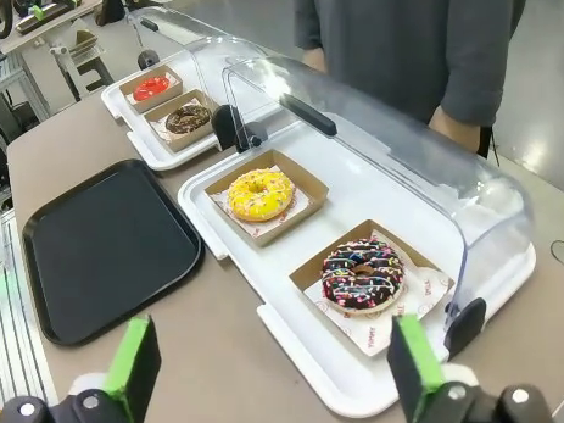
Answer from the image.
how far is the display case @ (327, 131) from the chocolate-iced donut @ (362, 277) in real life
16.1 centimetres.

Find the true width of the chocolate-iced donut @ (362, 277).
8.9 centimetres.

